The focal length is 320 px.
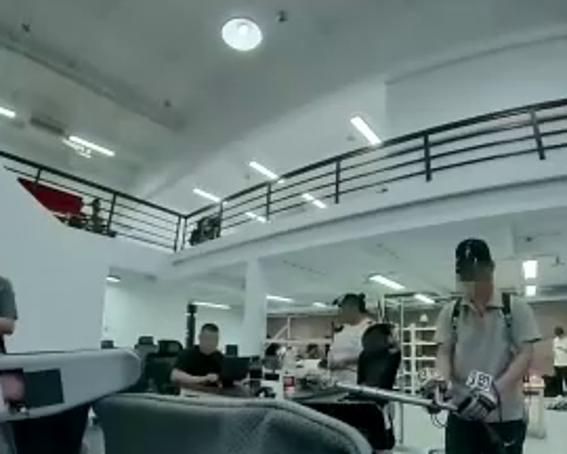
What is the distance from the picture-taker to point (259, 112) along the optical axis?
5670 mm

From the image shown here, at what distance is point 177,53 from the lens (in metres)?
5.308

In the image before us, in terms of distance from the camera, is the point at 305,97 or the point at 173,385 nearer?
the point at 173,385

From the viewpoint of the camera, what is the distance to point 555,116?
247.2 centimetres

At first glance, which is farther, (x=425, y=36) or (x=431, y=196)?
(x=425, y=36)

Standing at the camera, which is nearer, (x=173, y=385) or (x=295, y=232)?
(x=173, y=385)

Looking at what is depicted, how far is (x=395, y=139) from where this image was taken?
371.0 cm

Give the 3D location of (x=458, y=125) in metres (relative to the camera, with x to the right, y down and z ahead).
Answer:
(1.860, -1.217, 3.177)

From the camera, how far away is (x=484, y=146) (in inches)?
115.77

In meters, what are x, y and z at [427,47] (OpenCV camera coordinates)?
(1.723, -2.452, 3.760)

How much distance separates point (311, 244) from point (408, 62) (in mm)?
2735

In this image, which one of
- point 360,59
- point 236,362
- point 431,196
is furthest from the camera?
point 360,59

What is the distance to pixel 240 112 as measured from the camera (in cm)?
599.9

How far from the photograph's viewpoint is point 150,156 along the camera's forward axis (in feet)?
26.428

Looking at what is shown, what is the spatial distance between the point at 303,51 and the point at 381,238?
350.3cm

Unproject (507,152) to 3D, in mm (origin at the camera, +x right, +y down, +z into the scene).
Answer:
(2221, -883, 2769)

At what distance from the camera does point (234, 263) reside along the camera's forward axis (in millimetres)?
4914

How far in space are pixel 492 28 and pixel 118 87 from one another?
620.3cm

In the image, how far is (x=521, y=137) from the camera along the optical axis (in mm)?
2691

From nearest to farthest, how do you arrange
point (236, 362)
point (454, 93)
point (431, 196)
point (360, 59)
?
point (236, 362)
point (431, 196)
point (454, 93)
point (360, 59)

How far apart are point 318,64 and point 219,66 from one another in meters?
1.703

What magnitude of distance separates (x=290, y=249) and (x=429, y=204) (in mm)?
1851

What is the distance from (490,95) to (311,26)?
2842mm
